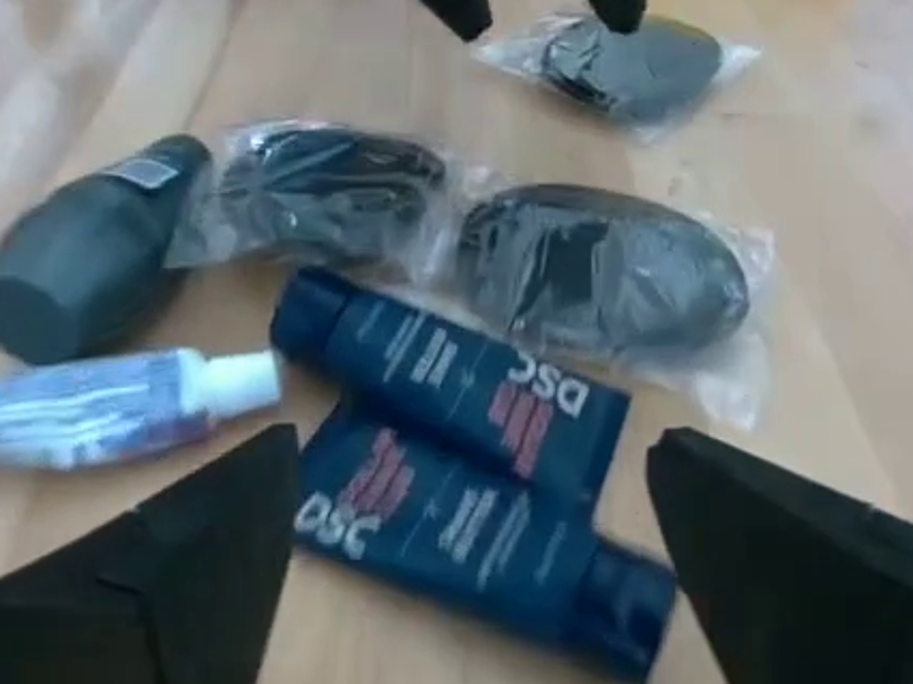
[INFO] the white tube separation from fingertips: 12.3cm
